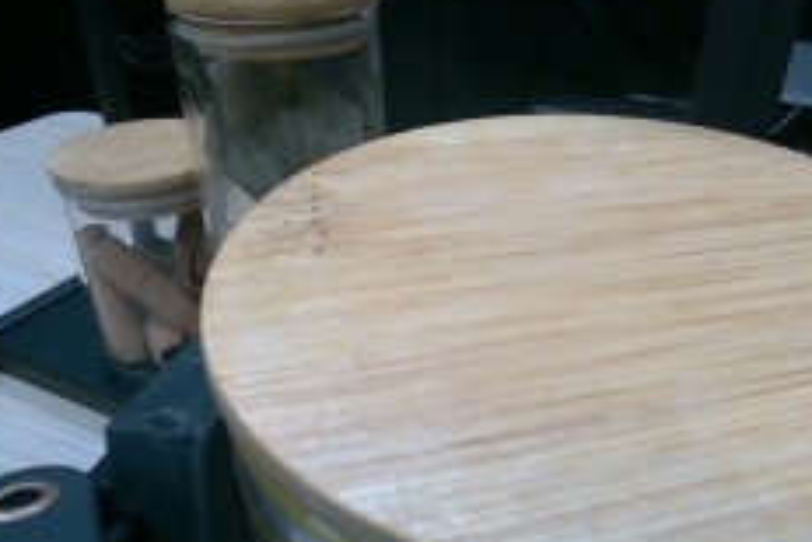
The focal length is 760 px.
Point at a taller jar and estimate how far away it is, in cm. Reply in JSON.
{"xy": [274, 33], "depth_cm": 21.4}
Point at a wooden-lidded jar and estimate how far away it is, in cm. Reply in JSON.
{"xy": [635, 382], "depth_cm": 6.7}
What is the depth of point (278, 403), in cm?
6.4
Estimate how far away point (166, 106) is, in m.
1.67
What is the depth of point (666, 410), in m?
0.06
